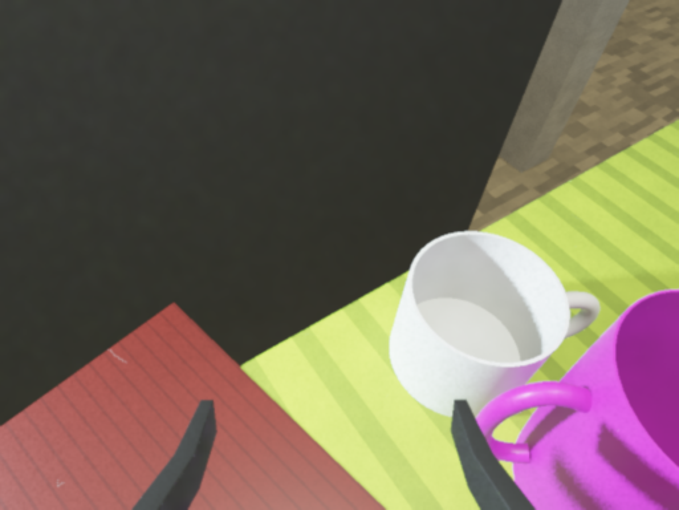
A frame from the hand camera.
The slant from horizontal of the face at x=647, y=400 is 87°.
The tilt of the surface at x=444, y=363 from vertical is 0°.
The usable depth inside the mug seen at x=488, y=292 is 0.070 m.
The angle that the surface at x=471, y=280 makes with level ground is 90°.
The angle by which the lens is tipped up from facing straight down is 39°.
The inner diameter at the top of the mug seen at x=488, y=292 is 0.085 m.
